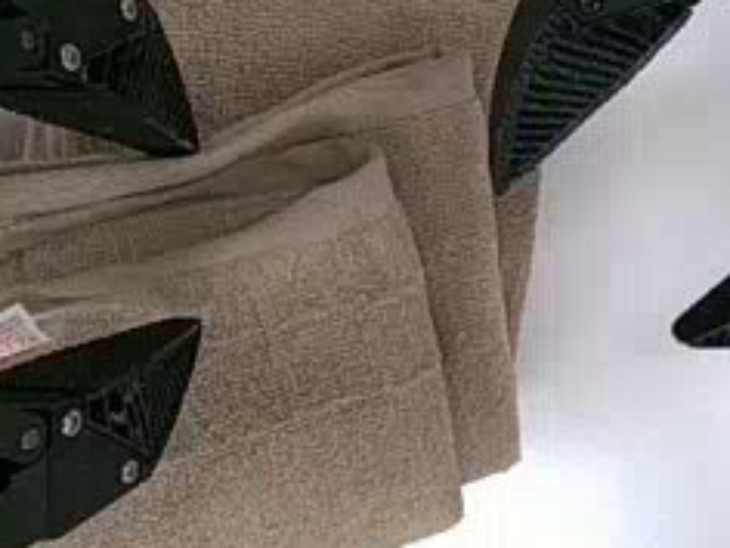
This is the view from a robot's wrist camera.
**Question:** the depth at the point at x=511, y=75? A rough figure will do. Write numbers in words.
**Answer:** One hundred sixty-five millimetres.

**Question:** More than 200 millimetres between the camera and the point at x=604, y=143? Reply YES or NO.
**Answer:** YES.

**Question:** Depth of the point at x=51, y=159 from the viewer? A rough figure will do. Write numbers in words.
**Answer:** Two hundred four millimetres.

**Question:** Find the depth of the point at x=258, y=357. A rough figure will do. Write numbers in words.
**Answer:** Two hundred twenty-two millimetres.

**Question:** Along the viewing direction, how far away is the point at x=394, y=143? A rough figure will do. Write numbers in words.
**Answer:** Two hundred twenty-eight millimetres.

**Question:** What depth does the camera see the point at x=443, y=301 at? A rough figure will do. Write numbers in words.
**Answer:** Two hundred forty-five millimetres.

